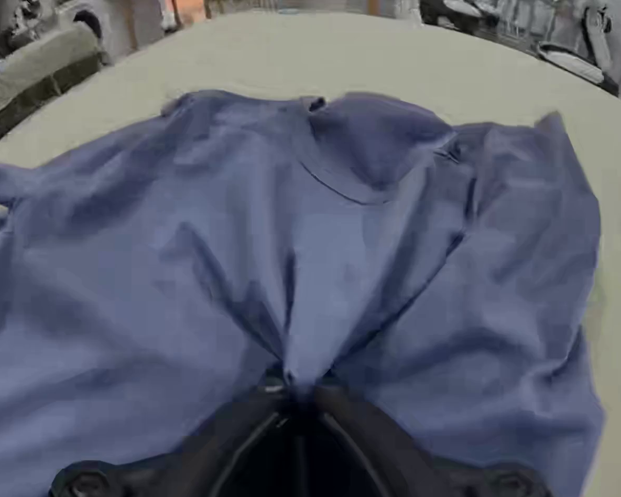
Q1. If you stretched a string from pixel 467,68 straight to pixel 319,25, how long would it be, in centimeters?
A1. Approximately 32.4 centimeters.

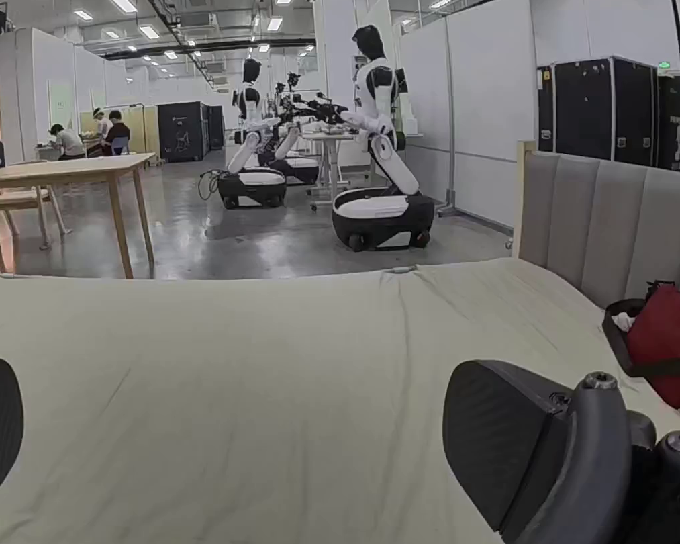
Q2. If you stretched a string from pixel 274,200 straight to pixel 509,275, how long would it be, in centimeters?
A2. Approximately 309.3 centimeters.

